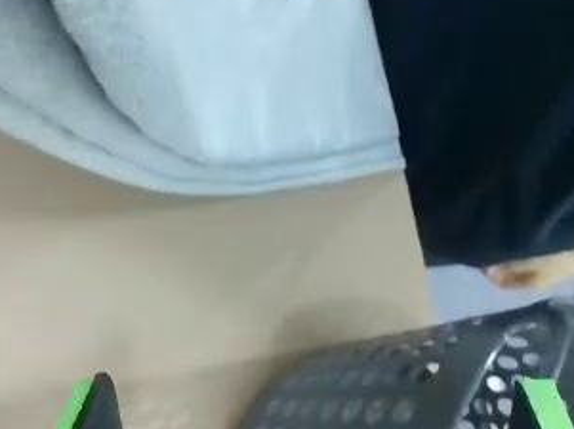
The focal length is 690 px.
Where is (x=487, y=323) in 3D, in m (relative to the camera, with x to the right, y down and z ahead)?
(0.098, 0.054, 0.329)

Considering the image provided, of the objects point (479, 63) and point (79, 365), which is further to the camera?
point (479, 63)

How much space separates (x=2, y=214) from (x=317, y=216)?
225 millimetres

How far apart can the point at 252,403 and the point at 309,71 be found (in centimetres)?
24.4

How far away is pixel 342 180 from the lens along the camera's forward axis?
51.8 cm

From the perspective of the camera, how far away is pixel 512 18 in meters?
0.47

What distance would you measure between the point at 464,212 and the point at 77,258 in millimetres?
327

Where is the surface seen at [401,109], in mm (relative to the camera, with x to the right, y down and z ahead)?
(96, -88, 571)

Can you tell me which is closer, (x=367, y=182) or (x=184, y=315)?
(x=184, y=315)

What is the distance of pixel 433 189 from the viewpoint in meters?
0.58

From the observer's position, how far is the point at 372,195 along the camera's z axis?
53.3cm

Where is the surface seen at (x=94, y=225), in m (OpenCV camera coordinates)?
(-0.116, 0.007, 0.406)

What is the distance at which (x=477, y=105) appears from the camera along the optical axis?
51.4 centimetres

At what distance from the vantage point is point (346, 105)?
0.53 meters

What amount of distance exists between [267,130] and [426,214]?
192 mm

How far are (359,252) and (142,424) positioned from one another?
208 mm

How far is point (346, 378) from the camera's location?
0.37 metres

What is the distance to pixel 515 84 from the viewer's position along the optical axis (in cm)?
48.4

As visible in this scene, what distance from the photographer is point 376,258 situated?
529 mm

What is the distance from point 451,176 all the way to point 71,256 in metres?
0.32

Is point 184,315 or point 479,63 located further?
point 479,63
